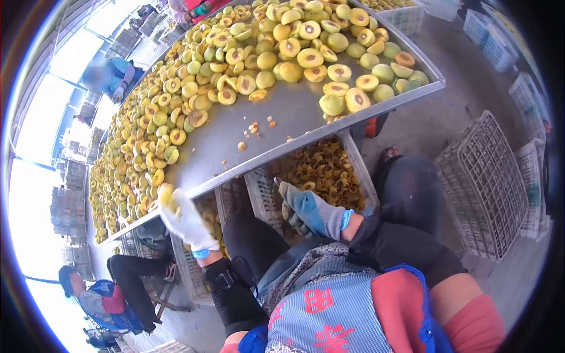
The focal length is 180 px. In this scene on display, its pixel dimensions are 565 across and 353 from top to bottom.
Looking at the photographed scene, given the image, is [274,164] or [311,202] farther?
[274,164]

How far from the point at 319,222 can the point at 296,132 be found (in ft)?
0.75

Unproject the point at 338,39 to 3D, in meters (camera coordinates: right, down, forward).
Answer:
(0.154, -0.366, 0.377)

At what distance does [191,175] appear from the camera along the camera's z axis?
0.53m

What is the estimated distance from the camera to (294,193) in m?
0.33

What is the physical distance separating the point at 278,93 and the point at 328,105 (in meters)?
0.18

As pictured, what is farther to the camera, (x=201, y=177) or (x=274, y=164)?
(x=274, y=164)

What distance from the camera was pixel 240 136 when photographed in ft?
1.60

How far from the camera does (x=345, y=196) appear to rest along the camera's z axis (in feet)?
2.00

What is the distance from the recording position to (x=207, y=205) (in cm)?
75.7

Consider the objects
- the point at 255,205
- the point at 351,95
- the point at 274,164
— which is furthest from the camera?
the point at 274,164

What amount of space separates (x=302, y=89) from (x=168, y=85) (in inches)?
19.80

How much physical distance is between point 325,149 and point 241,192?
412mm

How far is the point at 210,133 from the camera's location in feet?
1.77

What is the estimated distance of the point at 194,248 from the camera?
0.31 metres

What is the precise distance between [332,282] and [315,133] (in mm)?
295

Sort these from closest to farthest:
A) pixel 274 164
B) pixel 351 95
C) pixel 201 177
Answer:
pixel 351 95
pixel 201 177
pixel 274 164

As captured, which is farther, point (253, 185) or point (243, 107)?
point (253, 185)

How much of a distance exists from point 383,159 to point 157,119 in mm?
951

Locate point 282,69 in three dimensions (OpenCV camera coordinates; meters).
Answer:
(0.003, -0.282, 0.435)

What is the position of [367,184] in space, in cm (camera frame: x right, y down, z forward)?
(24.2, 3.1, 47.0)

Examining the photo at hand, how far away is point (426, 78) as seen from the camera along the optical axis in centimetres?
30.3

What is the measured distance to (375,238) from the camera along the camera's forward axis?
248mm
